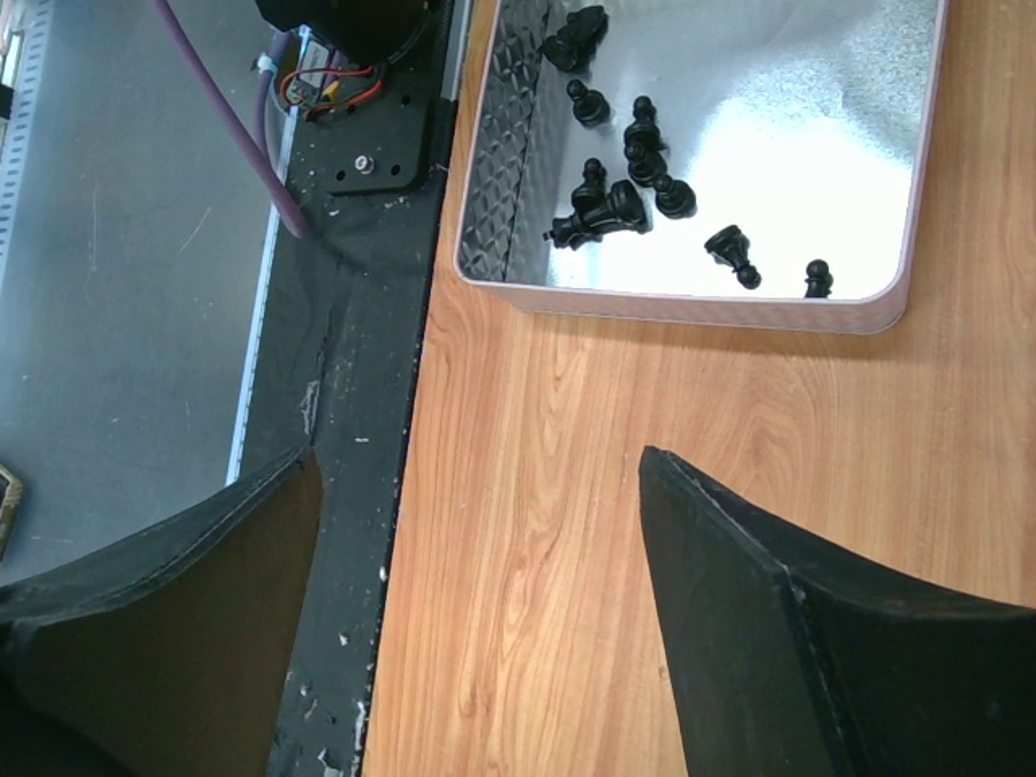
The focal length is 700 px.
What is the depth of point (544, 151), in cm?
34.0
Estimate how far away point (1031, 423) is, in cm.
23.2
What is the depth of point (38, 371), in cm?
55.6
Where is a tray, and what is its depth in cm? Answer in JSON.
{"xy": [787, 81], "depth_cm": 28.6}
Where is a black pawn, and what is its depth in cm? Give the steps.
Position in the image: (726, 246)
Endpoints: (718, 233), (760, 283)
Span in pixels = sqrt((760 - 718)^2 + (283 - 233)^2) = 65 px
True span ≈ 2.6 cm
Depth = focal length * true span / span in pixels = 700 * 2.6 / 65 = 28.0 cm
